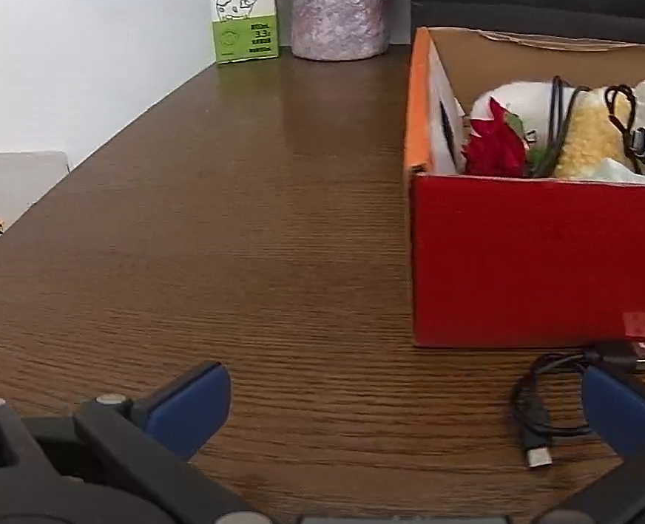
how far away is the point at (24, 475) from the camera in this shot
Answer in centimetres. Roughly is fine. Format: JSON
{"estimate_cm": 7}
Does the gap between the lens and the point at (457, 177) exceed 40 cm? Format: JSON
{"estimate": false}
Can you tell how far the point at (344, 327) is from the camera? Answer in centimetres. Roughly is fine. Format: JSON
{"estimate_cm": 22}
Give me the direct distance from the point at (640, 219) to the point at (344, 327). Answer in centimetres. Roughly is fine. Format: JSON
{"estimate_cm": 12}
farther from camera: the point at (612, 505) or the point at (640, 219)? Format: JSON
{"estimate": "point at (640, 219)"}
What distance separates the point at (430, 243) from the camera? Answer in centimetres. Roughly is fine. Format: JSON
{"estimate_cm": 17}
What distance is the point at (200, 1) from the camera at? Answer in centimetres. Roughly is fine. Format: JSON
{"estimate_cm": 66}
